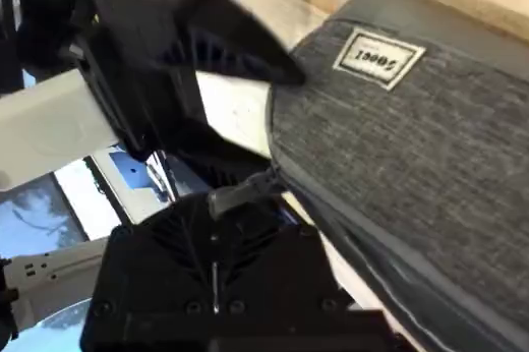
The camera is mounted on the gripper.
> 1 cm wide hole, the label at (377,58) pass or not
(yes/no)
No.
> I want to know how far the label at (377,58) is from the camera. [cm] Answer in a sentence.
Relative to the camera, the label at (377,58) sits at a depth of 16.1 cm.
